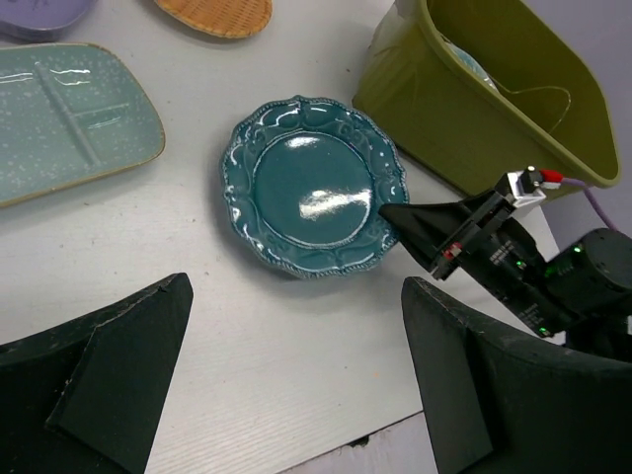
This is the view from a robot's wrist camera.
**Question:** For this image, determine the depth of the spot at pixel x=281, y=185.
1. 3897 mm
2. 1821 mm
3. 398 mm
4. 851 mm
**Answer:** 3

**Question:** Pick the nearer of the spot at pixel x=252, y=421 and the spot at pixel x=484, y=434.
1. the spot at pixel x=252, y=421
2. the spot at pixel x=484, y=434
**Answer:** 2

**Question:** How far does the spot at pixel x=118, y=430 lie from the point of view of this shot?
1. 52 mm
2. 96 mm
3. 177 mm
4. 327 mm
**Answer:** 2

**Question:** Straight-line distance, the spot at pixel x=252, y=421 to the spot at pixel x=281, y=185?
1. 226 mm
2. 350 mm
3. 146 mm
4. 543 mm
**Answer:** 1

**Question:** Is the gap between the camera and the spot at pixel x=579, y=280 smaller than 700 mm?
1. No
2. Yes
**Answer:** 2

